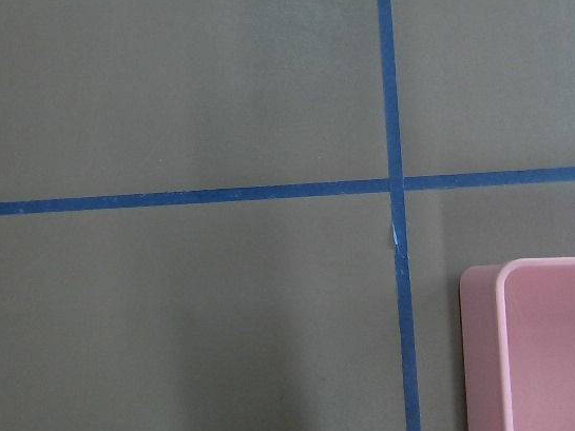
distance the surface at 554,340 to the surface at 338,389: 6.2 inches
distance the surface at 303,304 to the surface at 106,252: 6.1 inches
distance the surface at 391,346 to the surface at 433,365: 1.3 inches
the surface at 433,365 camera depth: 13.9 inches
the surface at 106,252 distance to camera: 14.7 inches
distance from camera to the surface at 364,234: 14.2 inches
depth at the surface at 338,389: 14.0 inches
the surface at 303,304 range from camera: 14.2 inches
